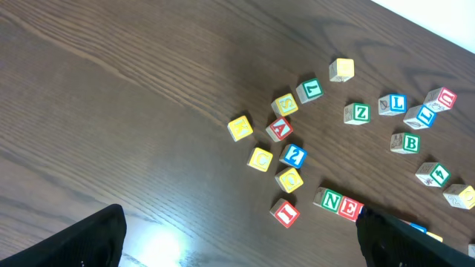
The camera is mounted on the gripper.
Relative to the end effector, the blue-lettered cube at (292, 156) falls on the right.
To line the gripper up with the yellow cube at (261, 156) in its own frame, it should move 0.03 meters to the right and 0.13 meters down.
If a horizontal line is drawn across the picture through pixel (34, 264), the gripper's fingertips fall above it.
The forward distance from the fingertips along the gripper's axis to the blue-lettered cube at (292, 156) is 0.25 meters.
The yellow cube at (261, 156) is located 0.28 meters from the end effector's fingertips.
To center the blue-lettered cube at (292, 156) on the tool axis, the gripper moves 0.08 meters to the right and 0.13 meters down.
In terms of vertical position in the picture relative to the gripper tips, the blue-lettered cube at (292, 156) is further up.
